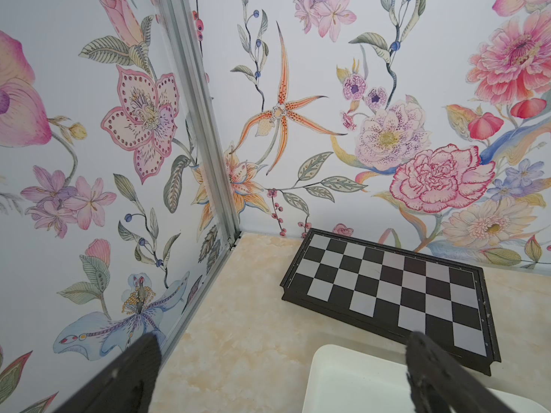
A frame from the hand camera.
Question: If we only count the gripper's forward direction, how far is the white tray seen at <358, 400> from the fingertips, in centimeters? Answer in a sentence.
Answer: Counting only the direction the gripper points, the white tray seen at <358, 400> is ahead of the jaw tips by 12 centimeters.

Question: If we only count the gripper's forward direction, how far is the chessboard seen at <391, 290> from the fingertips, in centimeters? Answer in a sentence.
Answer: Counting only the direction the gripper points, the chessboard seen at <391, 290> is ahead of the jaw tips by 25 centimeters.

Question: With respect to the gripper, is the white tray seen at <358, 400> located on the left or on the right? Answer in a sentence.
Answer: To center on the white tray seen at <358, 400>, the arm must translate right.

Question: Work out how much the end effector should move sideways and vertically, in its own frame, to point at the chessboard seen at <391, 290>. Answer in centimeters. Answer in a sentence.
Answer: In the gripper frame, pointing the fingers straight at the chessboard seen at <391, 290> calls for a shift of 18 centimeters right and 22 centimeters down.

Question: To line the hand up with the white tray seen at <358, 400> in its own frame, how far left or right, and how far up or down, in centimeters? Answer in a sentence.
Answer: In the end effector's frame, pointing the fingers straight at the white tray seen at <358, 400> calls for a shift of 10 centimeters right and 27 centimeters down.

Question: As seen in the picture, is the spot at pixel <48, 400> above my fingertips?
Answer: No.

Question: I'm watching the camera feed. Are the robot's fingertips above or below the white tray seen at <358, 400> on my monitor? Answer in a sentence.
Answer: In the camera image, the robot's fingertips are above the white tray seen at <358, 400>.

